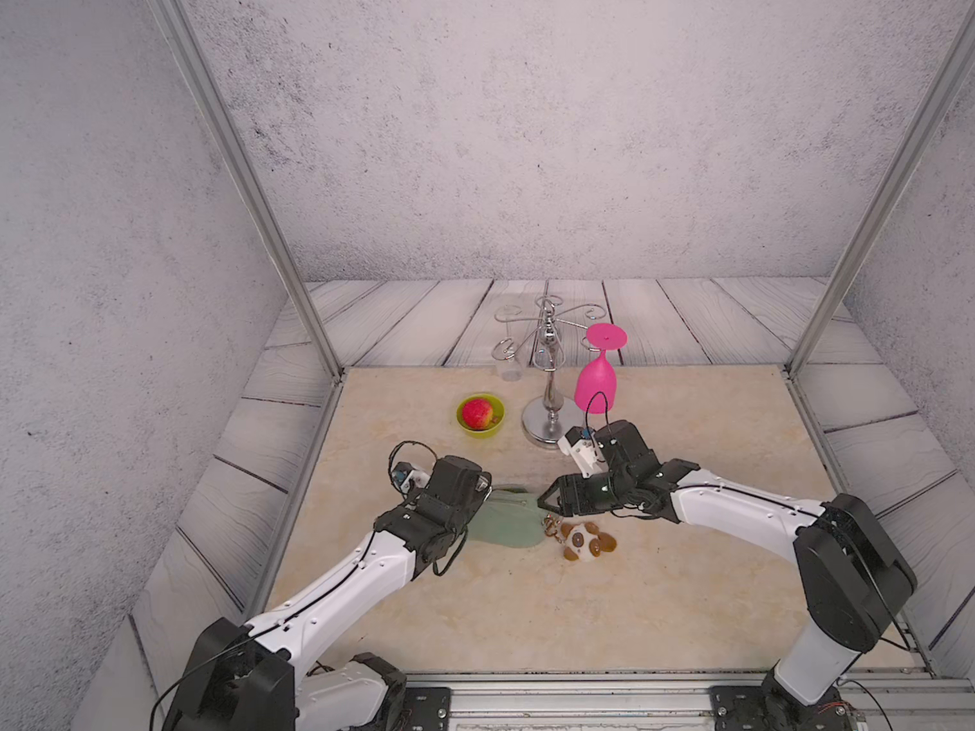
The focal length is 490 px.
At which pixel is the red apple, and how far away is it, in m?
(476, 412), 1.068 m
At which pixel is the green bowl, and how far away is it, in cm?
(498, 409), 109.9 cm
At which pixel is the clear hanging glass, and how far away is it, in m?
(510, 364), 1.063 m
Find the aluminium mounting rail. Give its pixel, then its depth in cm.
(604, 721), 74.8 cm
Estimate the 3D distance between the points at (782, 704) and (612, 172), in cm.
88.9
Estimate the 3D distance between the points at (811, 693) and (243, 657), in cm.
64.5
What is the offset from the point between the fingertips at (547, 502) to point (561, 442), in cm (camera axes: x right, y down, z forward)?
2.3, -10.8, -2.2
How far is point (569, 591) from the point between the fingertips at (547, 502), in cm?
16.9
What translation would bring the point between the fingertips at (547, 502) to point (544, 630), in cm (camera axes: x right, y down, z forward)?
-0.7, 21.4, -2.5
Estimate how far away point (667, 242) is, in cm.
101.7
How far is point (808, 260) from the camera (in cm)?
104.4
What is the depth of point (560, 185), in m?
0.93
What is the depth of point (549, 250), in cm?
102.5
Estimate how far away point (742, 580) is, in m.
0.88
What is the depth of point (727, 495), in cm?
58.3
